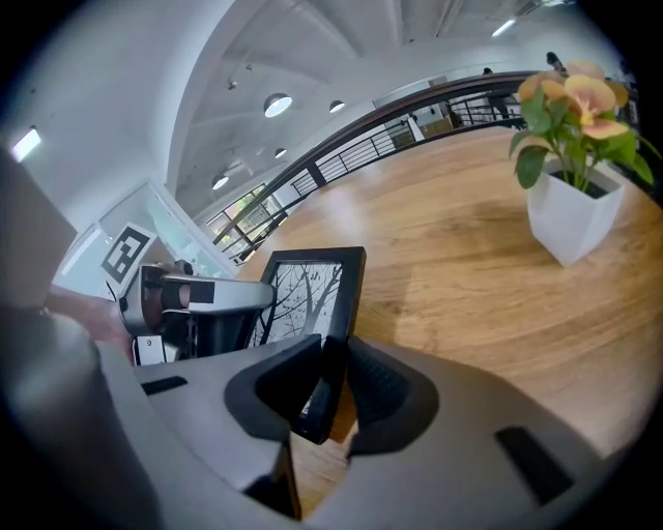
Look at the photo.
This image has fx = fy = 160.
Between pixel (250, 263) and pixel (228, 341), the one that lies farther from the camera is pixel (250, 263).
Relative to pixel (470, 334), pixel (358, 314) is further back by 65 mm.
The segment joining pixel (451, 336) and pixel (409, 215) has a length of 178 mm.
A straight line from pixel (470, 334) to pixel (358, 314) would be 94 mm long.
